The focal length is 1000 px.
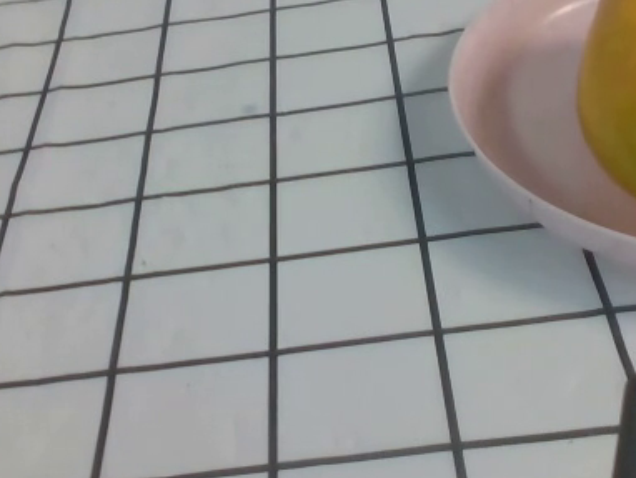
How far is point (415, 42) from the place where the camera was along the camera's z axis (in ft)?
1.30

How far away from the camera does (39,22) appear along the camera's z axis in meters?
0.46

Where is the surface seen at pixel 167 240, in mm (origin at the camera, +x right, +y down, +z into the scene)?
(-50, 1, 333)

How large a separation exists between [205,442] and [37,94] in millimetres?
207

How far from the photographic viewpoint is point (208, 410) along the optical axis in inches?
10.88

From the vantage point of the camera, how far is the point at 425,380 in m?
0.27

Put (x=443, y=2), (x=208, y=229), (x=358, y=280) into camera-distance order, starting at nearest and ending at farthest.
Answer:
(x=358, y=280) → (x=208, y=229) → (x=443, y=2)

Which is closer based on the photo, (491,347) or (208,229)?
(491,347)

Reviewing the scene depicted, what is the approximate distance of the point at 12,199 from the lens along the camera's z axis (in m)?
0.37

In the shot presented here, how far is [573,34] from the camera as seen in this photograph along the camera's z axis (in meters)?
0.38

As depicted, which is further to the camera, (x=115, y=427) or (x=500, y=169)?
(x=500, y=169)

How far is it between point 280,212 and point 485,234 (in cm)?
6.9

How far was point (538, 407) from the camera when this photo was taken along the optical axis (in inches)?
10.17

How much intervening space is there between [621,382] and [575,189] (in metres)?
0.08

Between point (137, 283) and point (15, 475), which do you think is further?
point (137, 283)

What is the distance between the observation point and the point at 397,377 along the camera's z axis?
27.3 cm

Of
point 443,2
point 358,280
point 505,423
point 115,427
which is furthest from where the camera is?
point 443,2

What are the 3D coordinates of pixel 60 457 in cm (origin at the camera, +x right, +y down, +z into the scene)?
(-7.0, 5.9, 27.3)

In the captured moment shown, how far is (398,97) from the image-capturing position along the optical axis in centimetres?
37.0

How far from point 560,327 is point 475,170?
0.242 ft

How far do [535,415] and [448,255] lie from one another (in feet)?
0.21

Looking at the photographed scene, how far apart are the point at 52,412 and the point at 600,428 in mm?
149

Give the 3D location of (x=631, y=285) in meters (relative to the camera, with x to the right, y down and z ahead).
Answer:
(0.088, 0.013, 0.284)
